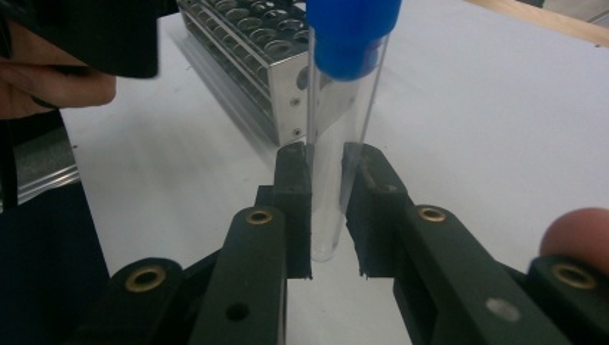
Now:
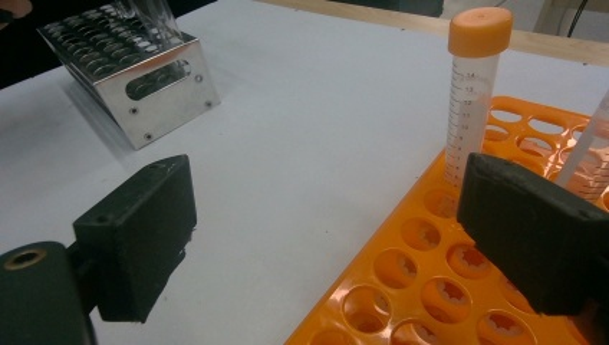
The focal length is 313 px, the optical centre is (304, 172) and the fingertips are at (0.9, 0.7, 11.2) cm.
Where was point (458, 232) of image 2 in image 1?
out of view
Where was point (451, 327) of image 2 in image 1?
out of view
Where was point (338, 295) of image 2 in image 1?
out of view
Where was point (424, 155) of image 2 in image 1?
out of view
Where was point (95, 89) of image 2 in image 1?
[258, 67]
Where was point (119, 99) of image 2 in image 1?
[287, 87]
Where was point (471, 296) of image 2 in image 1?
out of view
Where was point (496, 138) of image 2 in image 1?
out of view
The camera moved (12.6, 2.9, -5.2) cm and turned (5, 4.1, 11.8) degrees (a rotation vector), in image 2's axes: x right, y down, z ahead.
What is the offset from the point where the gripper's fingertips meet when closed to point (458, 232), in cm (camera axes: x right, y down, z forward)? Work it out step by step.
Same point in image 1: out of view, so can't triangulate
Depth ~ 14.4 cm
Right of the camera = (x - centre x) * depth / focal length = (458 - 304) * 14.4 / 313 = 7.1 cm
Down from the camera = (y - centre y) * depth / focal length = (232 - 172) * 14.4 / 313 = 2.8 cm
From the fingertips = (right, down, depth) - fingertips = (7.1, 2.8, 14.4) - (0.9, 0.7, 11.2) = (6.2, 2.1, 3.2) cm
Between the fingers? no
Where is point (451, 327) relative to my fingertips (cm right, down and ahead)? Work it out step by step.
Same point in image 1: out of view, so can't triangulate
Depth ~ 11.8 cm
Right of the camera = (x - centre x) * depth / focal length = (451 - 304) * 11.8 / 313 = 5.5 cm
Down from the camera = (y - centre y) * depth / focal length = (327 - 172) * 11.8 / 313 = 5.8 cm
From the fingertips = (right, down, depth) - fingertips = (5.5, 5.8, 11.8) - (0.9, 0.7, 11.2) = (4.6, 5.1, 0.6) cm
Between the fingers? no
